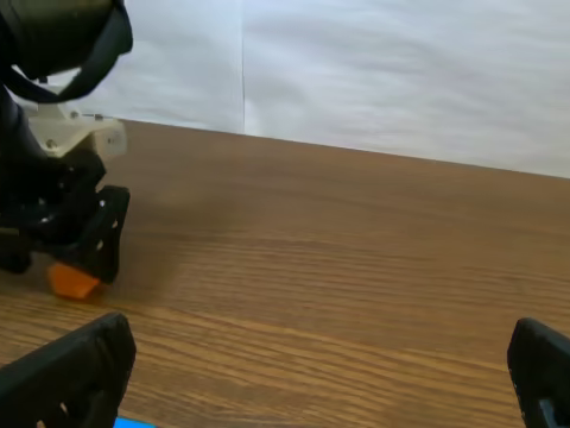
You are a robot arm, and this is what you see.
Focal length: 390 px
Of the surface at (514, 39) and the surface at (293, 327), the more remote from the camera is the surface at (514, 39).
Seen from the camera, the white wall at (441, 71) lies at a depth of 53.6 cm.
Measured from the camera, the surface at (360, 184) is 52.8 cm away.
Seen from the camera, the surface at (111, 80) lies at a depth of 67.5 cm.
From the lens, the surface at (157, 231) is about 42.8 cm away.
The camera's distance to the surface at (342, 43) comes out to 55.2 cm.
